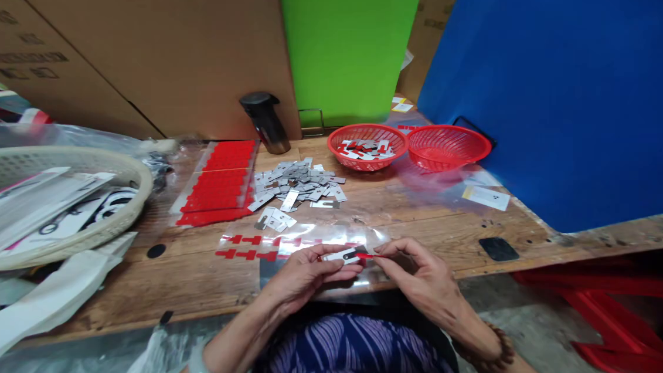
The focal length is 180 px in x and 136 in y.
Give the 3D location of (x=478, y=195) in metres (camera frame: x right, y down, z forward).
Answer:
(0.316, 0.025, 0.404)

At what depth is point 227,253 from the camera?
337 millimetres

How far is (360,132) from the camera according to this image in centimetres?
50.7

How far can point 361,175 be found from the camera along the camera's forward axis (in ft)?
1.496

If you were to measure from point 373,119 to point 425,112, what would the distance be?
179 millimetres

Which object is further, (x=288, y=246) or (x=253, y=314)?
(x=288, y=246)

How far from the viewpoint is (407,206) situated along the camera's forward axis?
0.393 metres

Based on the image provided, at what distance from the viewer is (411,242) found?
0.723ft

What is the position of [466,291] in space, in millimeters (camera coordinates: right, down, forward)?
(623, 641, 870)

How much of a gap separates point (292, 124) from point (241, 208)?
0.331 m

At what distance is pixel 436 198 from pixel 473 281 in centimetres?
89.1

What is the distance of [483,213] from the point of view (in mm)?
377

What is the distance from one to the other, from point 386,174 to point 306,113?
34.7 centimetres

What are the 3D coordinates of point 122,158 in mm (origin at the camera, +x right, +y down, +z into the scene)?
(-493, -86, 415)

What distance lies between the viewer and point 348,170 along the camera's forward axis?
0.469 m

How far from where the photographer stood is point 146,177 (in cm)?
36.8

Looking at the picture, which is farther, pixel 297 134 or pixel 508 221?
pixel 297 134

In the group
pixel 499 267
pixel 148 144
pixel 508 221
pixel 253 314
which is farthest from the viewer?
pixel 148 144

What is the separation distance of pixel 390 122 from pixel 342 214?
1.487ft

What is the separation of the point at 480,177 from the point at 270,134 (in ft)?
1.722

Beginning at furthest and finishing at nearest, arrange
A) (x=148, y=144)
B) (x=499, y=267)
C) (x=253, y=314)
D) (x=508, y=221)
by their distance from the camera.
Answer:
(x=148, y=144)
(x=508, y=221)
(x=499, y=267)
(x=253, y=314)

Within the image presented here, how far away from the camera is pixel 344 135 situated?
498 millimetres

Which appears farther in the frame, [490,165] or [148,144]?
[148,144]
